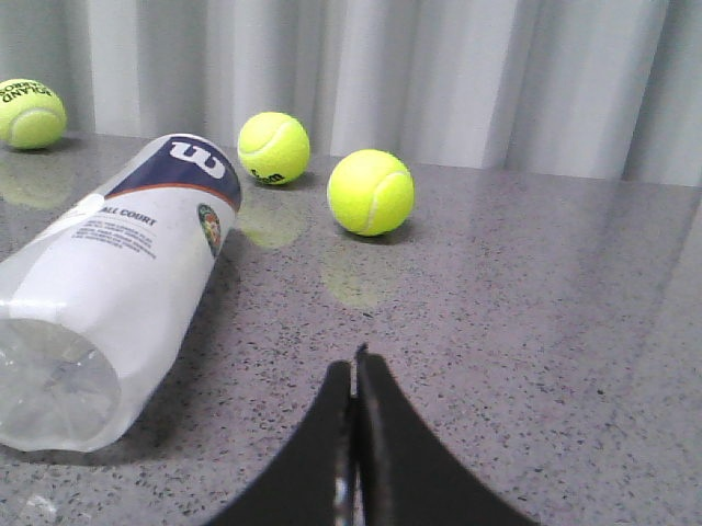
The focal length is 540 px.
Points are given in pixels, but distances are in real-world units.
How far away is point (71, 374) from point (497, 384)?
19.2cm

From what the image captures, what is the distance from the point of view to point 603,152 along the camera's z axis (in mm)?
669

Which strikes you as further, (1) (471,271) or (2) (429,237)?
(2) (429,237)

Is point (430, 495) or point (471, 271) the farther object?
point (471, 271)

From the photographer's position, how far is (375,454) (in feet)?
0.257

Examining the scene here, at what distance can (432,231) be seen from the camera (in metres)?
0.455

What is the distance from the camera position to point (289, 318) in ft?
1.009

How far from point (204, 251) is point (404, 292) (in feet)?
0.466

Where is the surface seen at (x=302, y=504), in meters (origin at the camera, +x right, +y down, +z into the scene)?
(-0.005, 0.030, 0.065)

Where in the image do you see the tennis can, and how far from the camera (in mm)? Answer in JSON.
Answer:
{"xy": [115, 290], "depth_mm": 197}

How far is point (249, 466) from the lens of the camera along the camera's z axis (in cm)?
20.9

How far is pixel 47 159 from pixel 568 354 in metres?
0.485

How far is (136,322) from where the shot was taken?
0.196 metres

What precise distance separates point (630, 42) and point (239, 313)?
21.96 inches

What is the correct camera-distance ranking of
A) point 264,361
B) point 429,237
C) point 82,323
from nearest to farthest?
1. point 82,323
2. point 264,361
3. point 429,237

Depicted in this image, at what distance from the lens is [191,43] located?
608 millimetres

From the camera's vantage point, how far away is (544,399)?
0.265 m

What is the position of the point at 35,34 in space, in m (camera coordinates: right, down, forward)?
(-0.336, -0.233, 0.586)
